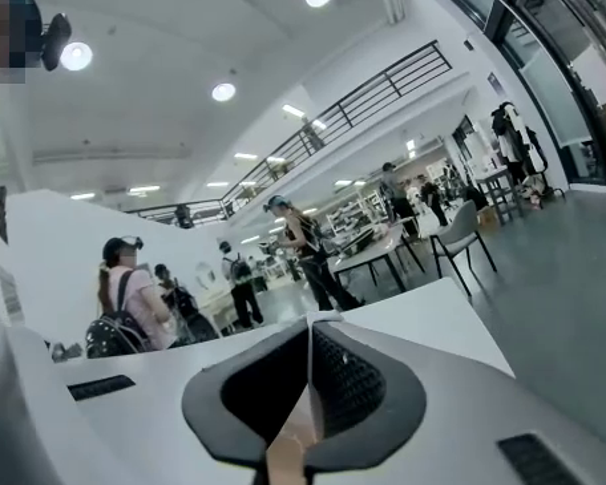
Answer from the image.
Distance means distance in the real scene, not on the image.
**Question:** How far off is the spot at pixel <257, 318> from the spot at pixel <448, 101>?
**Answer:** Estimated: 17.9 feet.

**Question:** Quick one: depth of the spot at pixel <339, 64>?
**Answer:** 11.6 feet, roughly.

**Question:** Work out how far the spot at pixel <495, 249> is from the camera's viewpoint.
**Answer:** 5.8 feet.

